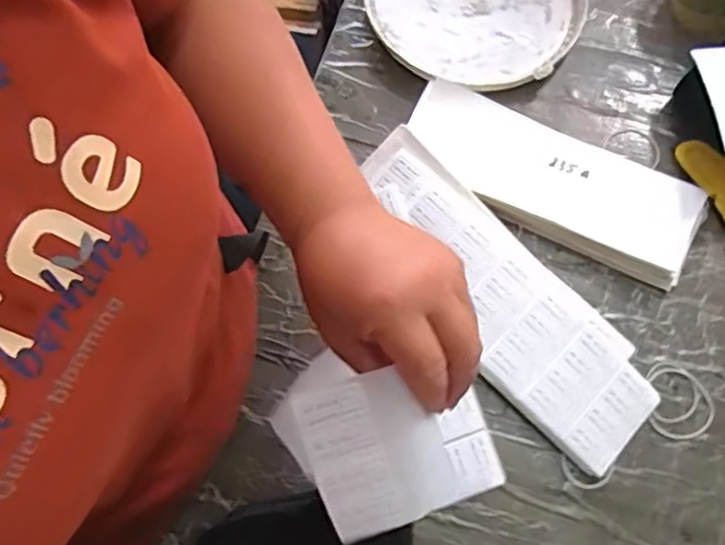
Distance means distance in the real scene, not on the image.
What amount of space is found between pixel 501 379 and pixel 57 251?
345 mm

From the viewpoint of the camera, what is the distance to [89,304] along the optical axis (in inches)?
9.70

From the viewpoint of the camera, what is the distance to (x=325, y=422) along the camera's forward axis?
0.338m

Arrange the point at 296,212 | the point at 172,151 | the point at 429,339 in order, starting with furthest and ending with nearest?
the point at 296,212
the point at 429,339
the point at 172,151

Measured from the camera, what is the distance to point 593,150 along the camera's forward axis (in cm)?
53.2

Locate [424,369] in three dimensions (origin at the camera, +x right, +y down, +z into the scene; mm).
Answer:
(32, 48, 312)

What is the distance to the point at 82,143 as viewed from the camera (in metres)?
0.233

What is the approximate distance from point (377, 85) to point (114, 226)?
395mm

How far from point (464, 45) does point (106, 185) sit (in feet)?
1.444

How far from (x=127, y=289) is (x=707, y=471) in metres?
0.440

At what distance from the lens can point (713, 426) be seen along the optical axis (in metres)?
0.474

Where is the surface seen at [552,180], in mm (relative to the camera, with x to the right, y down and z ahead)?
(165, -80, 530)

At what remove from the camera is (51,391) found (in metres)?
0.244

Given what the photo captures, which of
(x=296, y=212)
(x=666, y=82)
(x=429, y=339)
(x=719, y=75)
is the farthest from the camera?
(x=666, y=82)

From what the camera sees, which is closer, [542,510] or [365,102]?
[542,510]

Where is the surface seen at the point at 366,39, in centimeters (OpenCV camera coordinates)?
(0.5, -22.4, 60.5)

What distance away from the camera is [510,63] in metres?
0.576

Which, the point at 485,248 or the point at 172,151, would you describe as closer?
the point at 172,151

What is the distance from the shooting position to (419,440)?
1.099 ft

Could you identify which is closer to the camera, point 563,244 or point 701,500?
point 701,500

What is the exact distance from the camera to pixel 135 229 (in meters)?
0.252

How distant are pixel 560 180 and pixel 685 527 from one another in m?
0.292
